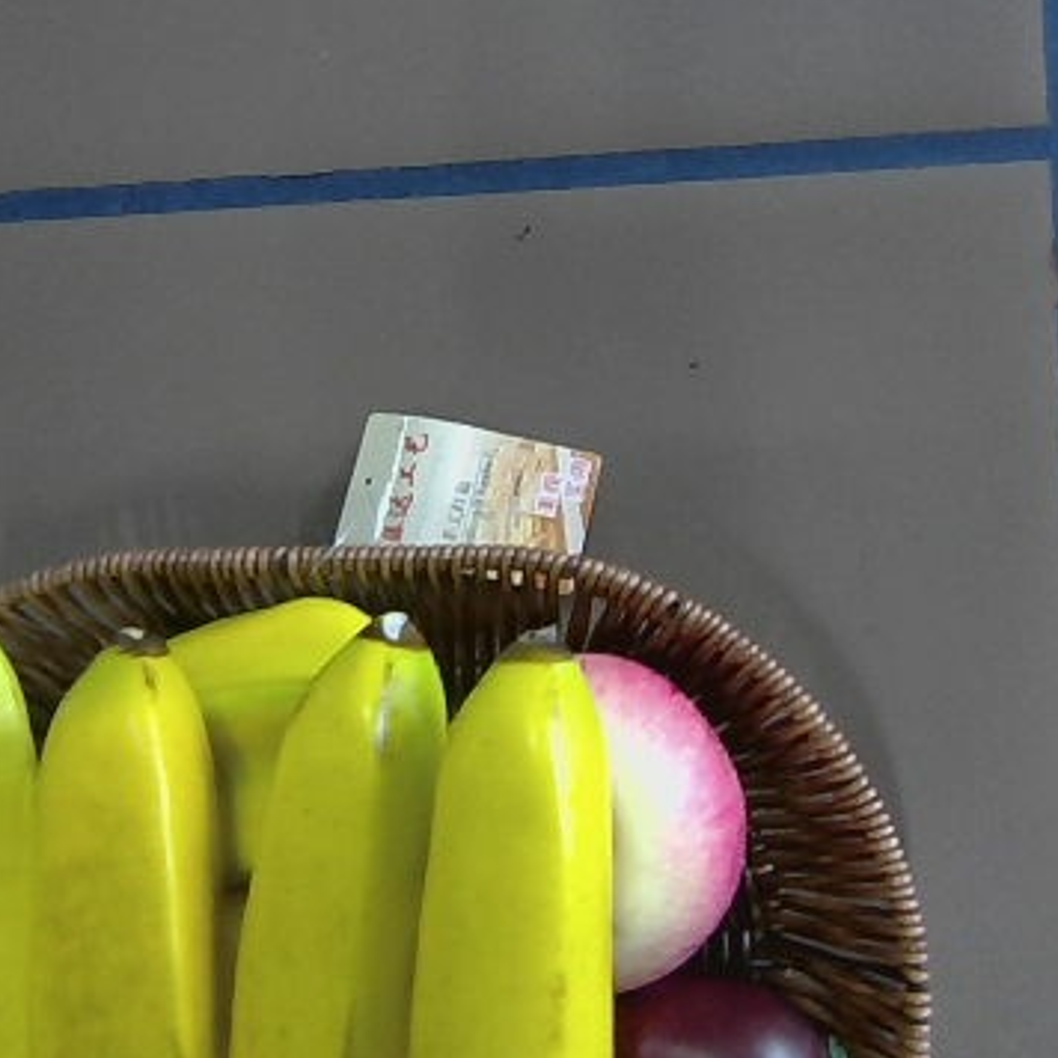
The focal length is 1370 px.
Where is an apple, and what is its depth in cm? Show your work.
Location: (679, 797)
Edge pixels: (658, 672), (687, 959)
Size in the image = sqrt((687 - 658)**2 + (959 - 672)**2) = 288 px
True size ~ 6.8 cm
Distance from the camera = focal length * true size / size in the image = 1370 * 6.8 / 288 = 32.3 cm
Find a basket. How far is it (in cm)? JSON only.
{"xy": [824, 925], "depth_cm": 36.7}
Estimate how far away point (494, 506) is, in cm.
40.1
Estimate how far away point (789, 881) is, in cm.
37.7
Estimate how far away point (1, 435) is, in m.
0.43
